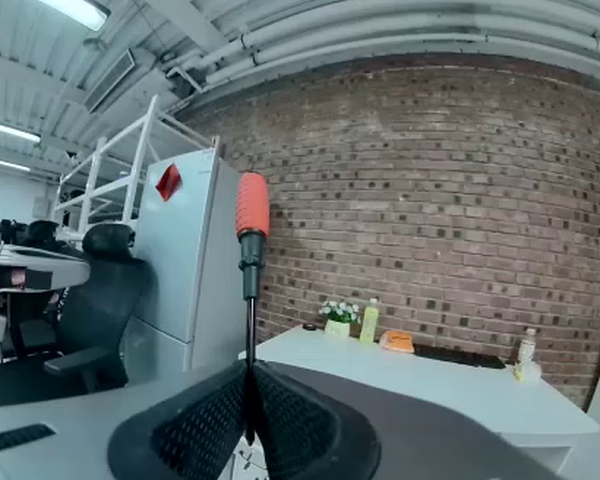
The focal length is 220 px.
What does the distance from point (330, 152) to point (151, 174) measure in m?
1.033

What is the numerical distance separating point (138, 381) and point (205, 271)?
29.70 inches

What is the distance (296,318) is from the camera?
1.244 metres

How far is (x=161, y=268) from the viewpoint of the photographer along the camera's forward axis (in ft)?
2.817

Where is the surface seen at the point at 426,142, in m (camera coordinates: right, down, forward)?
(0.705, -0.530, 1.136)

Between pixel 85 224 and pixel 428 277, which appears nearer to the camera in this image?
pixel 428 277

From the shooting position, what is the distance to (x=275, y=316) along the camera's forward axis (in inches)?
50.78

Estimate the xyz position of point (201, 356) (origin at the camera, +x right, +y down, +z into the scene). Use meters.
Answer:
(-0.436, 0.534, 0.858)

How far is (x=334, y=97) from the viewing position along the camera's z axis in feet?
4.494

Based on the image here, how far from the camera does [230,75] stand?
146.9 centimetres

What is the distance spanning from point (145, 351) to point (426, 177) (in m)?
1.684

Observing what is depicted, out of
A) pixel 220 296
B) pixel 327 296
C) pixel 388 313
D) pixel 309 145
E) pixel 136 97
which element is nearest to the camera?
pixel 220 296

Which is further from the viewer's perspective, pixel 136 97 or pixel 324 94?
pixel 136 97

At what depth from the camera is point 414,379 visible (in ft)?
2.170

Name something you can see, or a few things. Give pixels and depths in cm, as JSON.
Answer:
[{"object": "screwdriver", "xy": [252, 237], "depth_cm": 11.5}]

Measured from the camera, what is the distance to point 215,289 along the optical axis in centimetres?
93.9

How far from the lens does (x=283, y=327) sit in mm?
1264

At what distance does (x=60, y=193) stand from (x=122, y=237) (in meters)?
3.150
